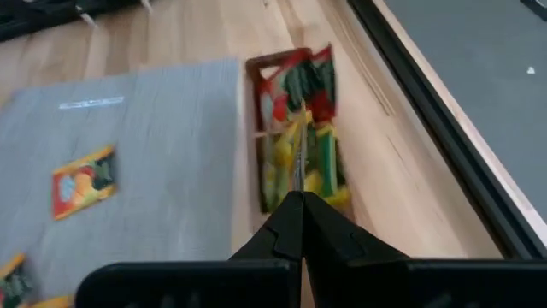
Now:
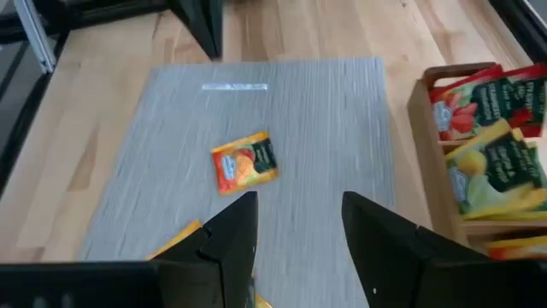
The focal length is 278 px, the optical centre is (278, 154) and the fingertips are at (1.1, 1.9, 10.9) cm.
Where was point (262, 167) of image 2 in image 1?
[101, 184]
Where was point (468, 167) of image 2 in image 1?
[278, 158]
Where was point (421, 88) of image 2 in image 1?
[248, 81]
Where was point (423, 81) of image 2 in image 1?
[248, 73]
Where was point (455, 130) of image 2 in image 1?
[276, 119]
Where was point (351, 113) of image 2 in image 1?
[199, 116]
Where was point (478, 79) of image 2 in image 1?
[290, 66]
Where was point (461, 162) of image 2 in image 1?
[269, 152]
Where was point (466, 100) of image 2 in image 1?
[281, 88]
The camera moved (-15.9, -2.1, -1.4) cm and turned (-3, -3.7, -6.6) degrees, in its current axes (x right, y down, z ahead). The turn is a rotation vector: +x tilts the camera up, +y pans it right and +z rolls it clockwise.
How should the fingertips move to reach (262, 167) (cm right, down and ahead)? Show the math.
In image 1: (101, 184)
Lens distortion: small
Corrected for the turn = (101, 184) rotated by (3, 3.7, 6.6) degrees = (124, 150)
Shift in x = 124 - 262 = -138 px
Pixels from centre = 124 - 278 = -154 px
Depth = (focal length * move right - pixels from centre * move ahead) / shift = (278 * (-15.9) - (-154) * (-1.4)) / (-138) = (-4420.2 - 215.6) / (-138) = -4635.8 / (-138) = 33.6 cm
Right of the camera = (x - centre x) * depth / focal length = (262 - 278) * 33.6 / 278 = -1.9 cm
Down from the camera = (y - centre y) * depth / focal length = (167 - 154) * 33.6 / 278 = 1.6 cm
Offset = (right, down, depth) - fingertips = (-1.9, 1.6, 33.6) - (1.1, 1.9, 10.9) = (-3.0, -0.3, 22.7) cm
Between the fingers? no
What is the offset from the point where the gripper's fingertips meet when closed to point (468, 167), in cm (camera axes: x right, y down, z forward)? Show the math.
In image 1: (278, 158)
Lens distortion: small
Corrected for the turn = (278, 158) rotated by (3, 3.7, 6.6) degrees = (296, 144)
Shift in x = 296 - 468 = -172 px
Pixels from centre = 296 - 278 = 18 px
Depth = (focal length * move right - pixels from centre * move ahead) / shift = (278 * (-15.9) - 18 * (-1.4)) / (-172) = (-4420.2 - (-25.2)) / (-172) = -4395 / (-172) = 25.6 cm
Right of the camera: about 17.8 cm
Down from the camera: about 1.2 cm
Offset = (right, down, depth) - fingertips = (17.8, 1.2, 25.6) - (1.1, 1.9, 10.9) = (16.7, -0.7, 14.7) cm
Between the fingers? no
